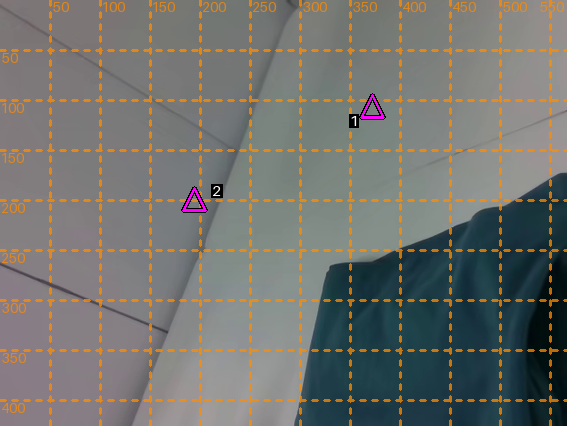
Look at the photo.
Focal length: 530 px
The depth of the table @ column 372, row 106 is 682 mm.
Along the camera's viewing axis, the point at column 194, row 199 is 1010 mm out.
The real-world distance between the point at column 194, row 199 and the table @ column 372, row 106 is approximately 446 mm.
